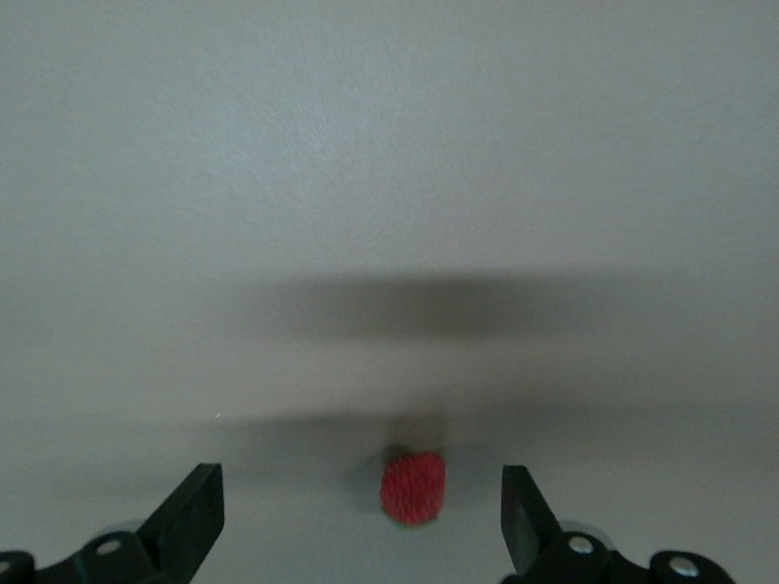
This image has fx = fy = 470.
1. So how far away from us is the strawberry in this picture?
About 21.7 centimetres.
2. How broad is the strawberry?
About 3.0 centimetres.
